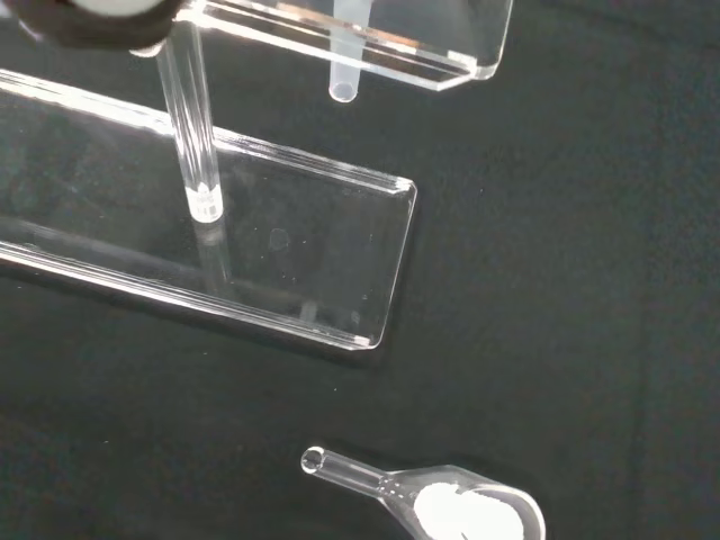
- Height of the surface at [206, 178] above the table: 1.7 inches.
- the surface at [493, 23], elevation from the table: 7.3 inches.
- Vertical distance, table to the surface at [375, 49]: 7.2 inches.
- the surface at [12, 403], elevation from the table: 0.0 inches.
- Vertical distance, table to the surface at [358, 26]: 7.2 inches.
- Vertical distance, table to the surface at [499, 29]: 7.3 inches.
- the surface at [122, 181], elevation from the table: 0.0 inches.
